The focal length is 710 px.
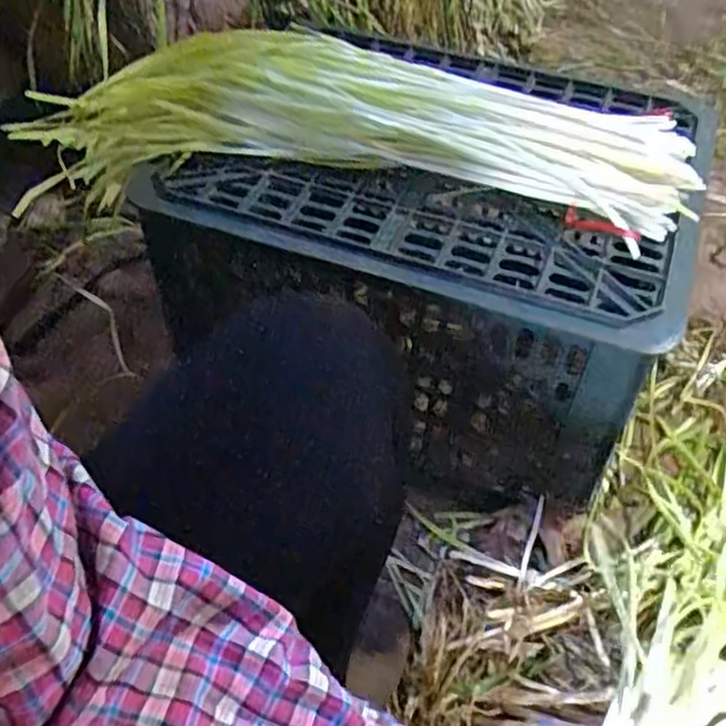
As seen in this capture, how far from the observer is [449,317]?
60.0cm

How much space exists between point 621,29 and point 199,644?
4.955 ft

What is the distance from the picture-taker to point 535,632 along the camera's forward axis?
2.196ft

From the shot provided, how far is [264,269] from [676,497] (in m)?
0.504

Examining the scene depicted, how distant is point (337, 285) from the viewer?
0.624 metres

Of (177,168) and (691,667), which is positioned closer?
(691,667)

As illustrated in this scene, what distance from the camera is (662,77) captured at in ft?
4.526

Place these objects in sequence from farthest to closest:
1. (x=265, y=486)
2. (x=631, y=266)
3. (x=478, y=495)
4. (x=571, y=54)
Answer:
(x=571, y=54) > (x=265, y=486) > (x=478, y=495) > (x=631, y=266)

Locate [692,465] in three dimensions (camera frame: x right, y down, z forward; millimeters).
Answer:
(374, 117, 809)

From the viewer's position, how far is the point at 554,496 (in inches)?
29.35

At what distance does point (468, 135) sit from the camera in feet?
2.060

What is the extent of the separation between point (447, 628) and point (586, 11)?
132.3 centimetres

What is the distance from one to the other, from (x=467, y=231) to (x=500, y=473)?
0.890 feet

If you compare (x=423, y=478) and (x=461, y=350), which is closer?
(x=461, y=350)

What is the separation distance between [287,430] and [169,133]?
34.0cm

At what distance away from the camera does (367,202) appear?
632mm

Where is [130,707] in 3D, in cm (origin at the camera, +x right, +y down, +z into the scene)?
(-10.6, 15.7, 32.5)

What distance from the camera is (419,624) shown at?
0.700m

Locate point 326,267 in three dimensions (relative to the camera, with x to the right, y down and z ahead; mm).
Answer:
(-31, -81, 609)

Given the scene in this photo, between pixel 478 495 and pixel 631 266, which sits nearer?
pixel 631 266

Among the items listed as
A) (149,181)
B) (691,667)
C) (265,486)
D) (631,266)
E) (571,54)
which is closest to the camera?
(691,667)

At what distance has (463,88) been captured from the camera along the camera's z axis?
2.100 ft

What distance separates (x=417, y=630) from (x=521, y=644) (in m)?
0.103
